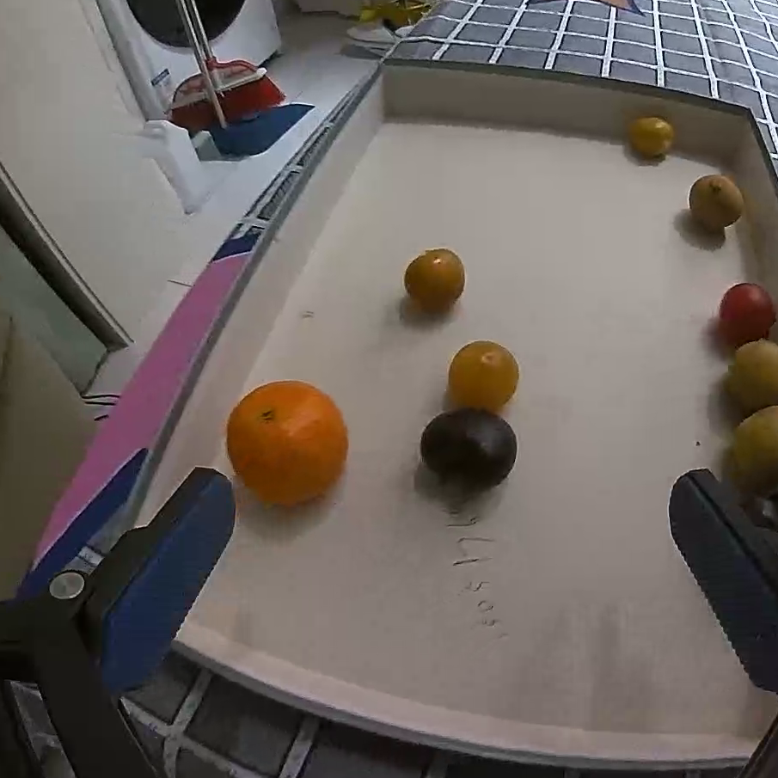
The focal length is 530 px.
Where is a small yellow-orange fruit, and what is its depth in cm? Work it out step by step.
Pixel: (483, 376)
Edges: (448, 370), (518, 381)
Apparent size = √((518 - 448)² + (381 - 370)²) = 71 px
Physical size ≈ 2.3 cm
Depth = focal length · physical size / apparent size = 530 · 2.3 / 71 = 17.2 cm
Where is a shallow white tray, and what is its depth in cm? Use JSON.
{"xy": [533, 636], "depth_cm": 13.5}
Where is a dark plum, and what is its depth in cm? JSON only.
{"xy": [468, 449], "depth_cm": 15.0}
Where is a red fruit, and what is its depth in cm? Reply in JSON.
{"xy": [745, 314], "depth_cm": 18.0}
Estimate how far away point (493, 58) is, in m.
0.34
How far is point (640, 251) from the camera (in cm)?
22.1
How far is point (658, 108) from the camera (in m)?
0.26
